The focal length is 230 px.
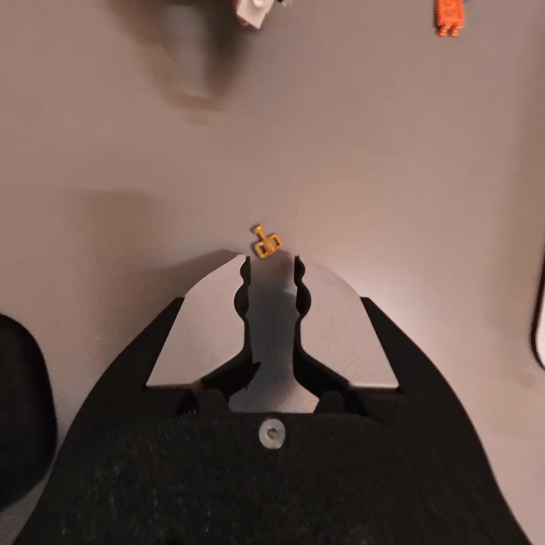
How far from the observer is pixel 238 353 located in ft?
0.232

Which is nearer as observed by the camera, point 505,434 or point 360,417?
point 360,417

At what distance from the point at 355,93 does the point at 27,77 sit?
217 millimetres

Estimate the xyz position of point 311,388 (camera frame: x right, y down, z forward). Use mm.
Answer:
(13, 37, 73)

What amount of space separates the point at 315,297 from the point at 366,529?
2.56 inches

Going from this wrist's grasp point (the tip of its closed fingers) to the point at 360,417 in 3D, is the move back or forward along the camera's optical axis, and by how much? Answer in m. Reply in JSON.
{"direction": "back", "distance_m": 0.092}

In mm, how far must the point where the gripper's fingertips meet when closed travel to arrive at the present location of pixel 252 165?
67

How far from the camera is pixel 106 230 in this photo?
0.494 ft

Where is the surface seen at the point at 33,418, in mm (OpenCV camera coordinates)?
(-143, 87, 137)

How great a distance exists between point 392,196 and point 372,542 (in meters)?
0.170

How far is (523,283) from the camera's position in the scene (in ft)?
0.531

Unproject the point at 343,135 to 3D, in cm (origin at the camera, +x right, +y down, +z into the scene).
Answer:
(4.9, -9.5, 15.8)

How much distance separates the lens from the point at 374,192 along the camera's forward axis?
159 mm

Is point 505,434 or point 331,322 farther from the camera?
point 505,434

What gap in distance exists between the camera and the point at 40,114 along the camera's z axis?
0.490 ft

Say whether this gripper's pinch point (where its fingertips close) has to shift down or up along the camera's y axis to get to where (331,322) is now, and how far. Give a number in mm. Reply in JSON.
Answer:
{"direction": "down", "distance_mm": 26}

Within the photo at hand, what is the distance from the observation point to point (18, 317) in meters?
0.147

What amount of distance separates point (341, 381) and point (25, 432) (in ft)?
0.618

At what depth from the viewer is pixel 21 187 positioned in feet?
0.487

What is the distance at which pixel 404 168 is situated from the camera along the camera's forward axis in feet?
0.524

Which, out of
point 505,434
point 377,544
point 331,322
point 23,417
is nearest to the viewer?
point 377,544

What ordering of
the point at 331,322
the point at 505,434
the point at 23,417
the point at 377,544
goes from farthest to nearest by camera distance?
the point at 505,434
the point at 23,417
the point at 331,322
the point at 377,544

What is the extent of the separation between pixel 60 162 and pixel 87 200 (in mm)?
30

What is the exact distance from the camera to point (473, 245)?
0.161 meters

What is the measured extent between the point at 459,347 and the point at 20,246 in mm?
302

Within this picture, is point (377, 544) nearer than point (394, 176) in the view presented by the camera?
Yes

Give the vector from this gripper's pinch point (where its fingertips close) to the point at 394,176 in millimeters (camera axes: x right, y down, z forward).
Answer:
(85, -59, 15)
